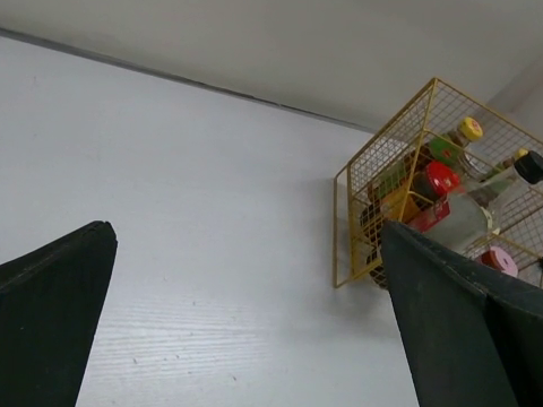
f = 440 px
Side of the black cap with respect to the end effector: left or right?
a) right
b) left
a
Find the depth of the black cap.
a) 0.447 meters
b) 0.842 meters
a
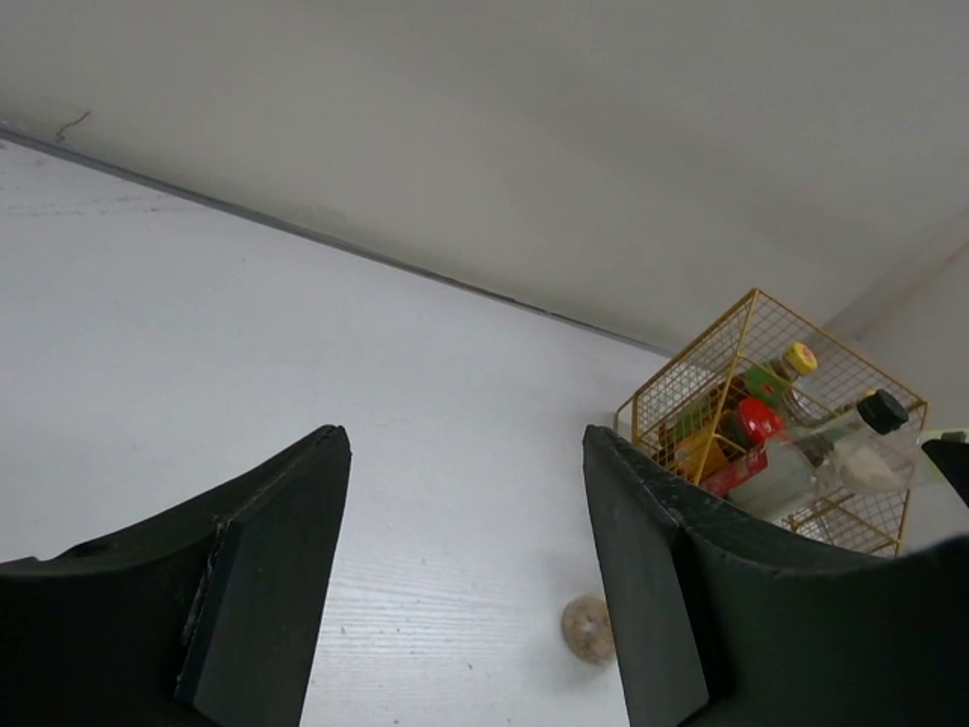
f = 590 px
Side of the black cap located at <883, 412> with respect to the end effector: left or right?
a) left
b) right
b
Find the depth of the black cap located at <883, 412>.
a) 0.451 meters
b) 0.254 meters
a
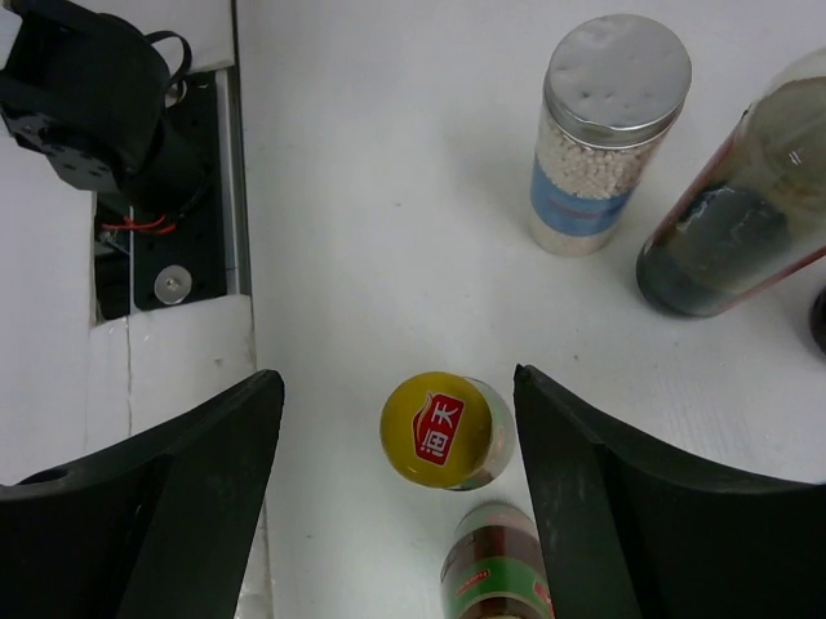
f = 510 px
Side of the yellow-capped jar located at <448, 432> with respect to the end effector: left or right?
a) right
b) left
a
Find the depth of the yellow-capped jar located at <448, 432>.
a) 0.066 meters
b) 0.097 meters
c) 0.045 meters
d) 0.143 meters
d
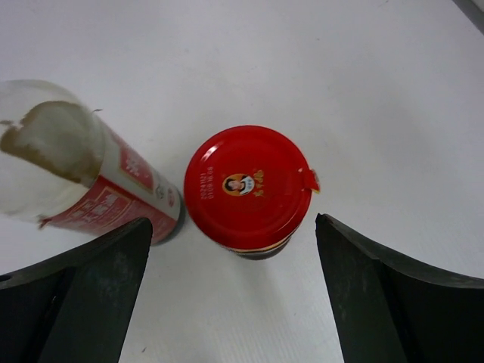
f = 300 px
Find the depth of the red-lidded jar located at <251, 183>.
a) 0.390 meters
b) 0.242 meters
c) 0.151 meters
c
